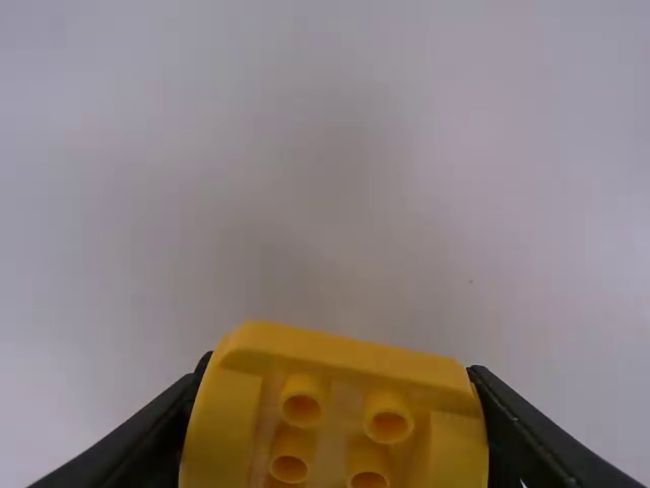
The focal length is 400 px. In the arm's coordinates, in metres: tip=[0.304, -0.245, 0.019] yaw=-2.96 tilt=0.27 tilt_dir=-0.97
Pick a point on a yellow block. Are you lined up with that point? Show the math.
Yellow block: pixel (340, 351)
Where the gripper would land: (335, 391)
Gap right in the image: about 0.003 m
Gap up in the image: about 0.017 m
Image right, in the arm's axes = (cos(yaw), sin(yaw)) = (cos(-2.96), sin(-2.96)) = (-0.984, -0.181)
Image up, in the arm's axes = (-sin(yaw), cos(yaw)) = (0.181, -0.984)
Move = gap right * image right + gap up * image up = 0.003 * (-0.984, -0.181) + 0.017 * (0.181, -0.984) = (0.000, -0.017) m
Target = tip + move = (0.304, -0.245) + (0.000, -0.017) = (0.304, -0.262) m
Distance to move = sqrt(0.000^2 + (-0.017)^2) = 0.017 m
Lined up (within 0.02 m)? 0.017 < 0.02, so yes
